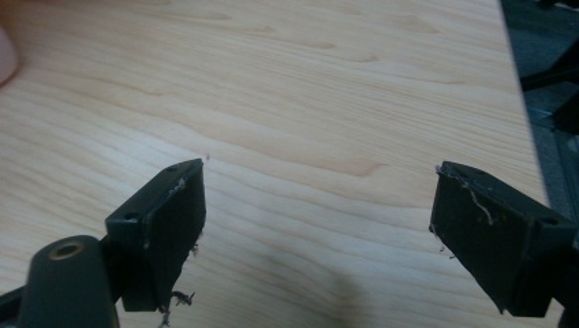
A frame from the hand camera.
Next: the spot at (328, 125) or the spot at (134, 235), which is closer to the camera?
Answer: the spot at (134, 235)
Distance of the spot at (310, 315) from the lens?
Answer: 0.118 metres
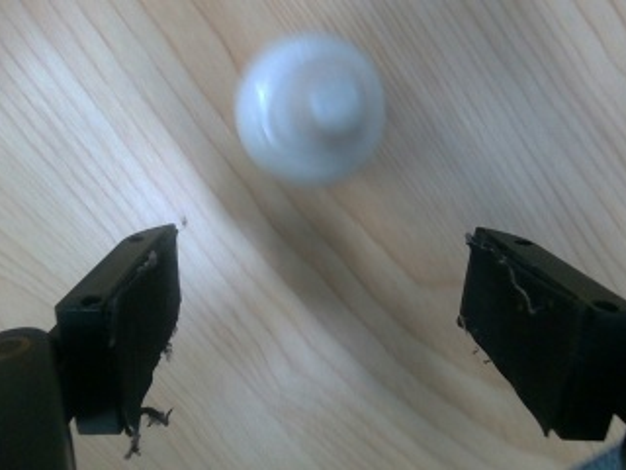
Distance of the spot at (409, 126) from the lens?
Answer: 0.138 metres
